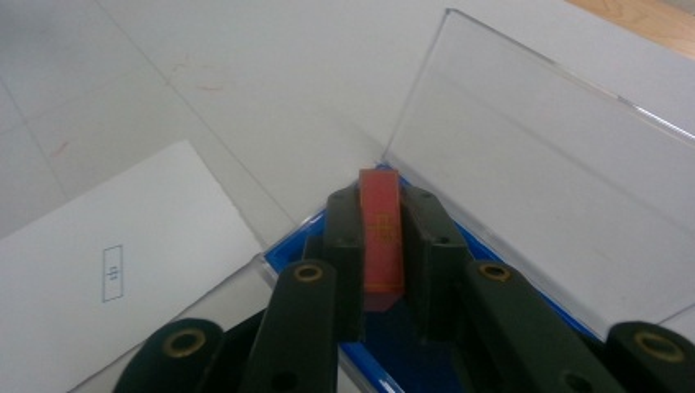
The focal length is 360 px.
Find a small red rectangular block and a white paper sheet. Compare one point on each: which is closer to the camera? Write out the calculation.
Small red rectangular block: pixel (379, 187), depth ≈ 10.1 cm
White paper sheet: pixel (112, 264), depth ≈ 18.8 cm
Comparison: 10.1 < 18.8
Closer to the camera: small red rectangular block
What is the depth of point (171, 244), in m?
0.193
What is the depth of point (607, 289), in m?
0.177
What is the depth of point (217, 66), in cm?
26.8
